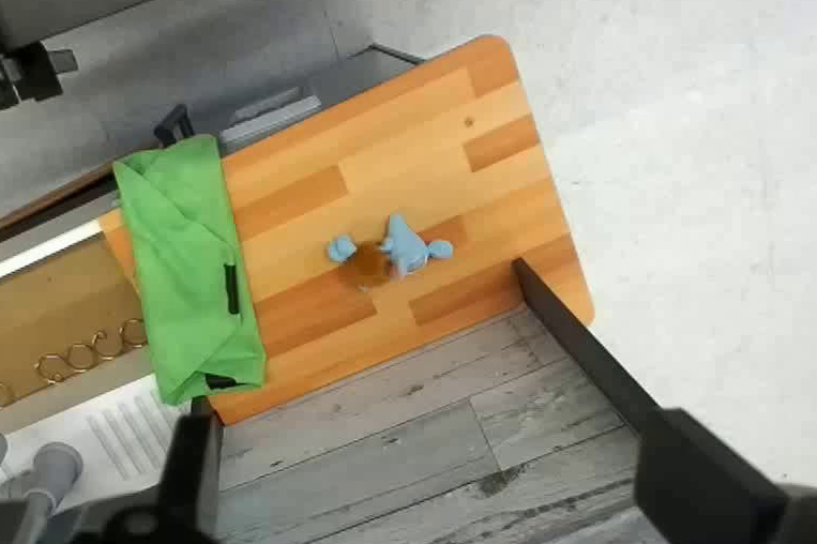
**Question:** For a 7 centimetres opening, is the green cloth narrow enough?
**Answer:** No.

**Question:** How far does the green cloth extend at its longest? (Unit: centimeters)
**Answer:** 23.7

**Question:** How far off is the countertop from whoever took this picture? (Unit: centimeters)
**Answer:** 70.5

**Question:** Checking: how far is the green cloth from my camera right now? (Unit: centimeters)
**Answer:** 72.3

